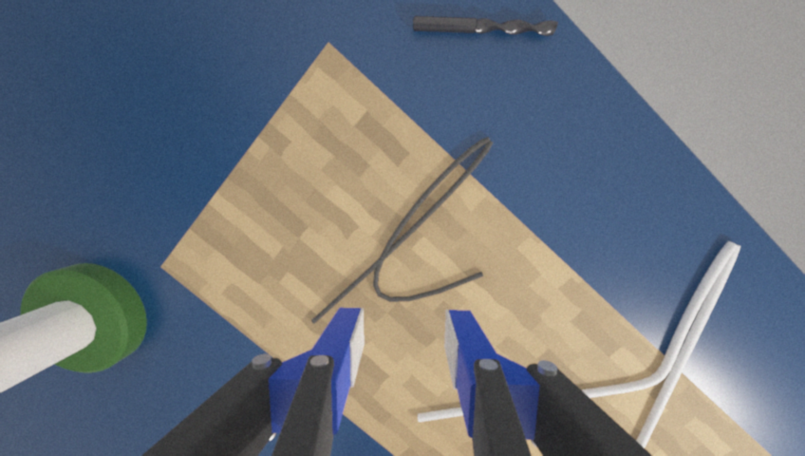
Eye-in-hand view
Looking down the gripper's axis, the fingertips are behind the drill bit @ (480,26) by 11.0 cm.
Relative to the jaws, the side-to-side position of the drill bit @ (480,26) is 4.9 cm to the right.
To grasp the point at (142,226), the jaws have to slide left.
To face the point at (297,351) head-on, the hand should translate 9.1 cm to the left and 8.9 cm down.
